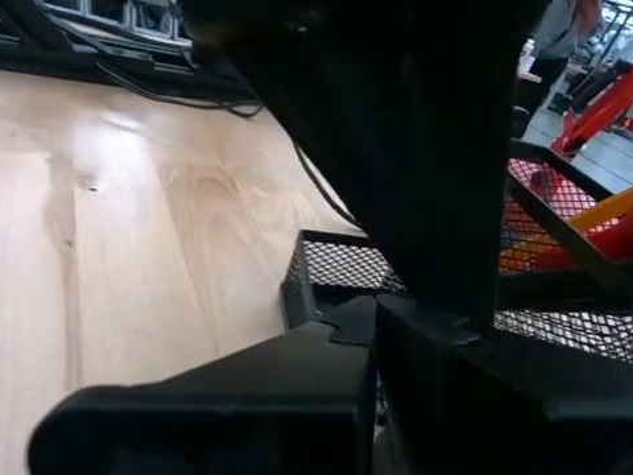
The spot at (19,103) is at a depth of 0.288 metres.
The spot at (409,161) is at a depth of 0.071 metres.
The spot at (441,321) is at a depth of 0.076 metres.
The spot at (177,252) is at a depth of 0.215 metres.
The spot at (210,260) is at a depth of 0.217 metres.
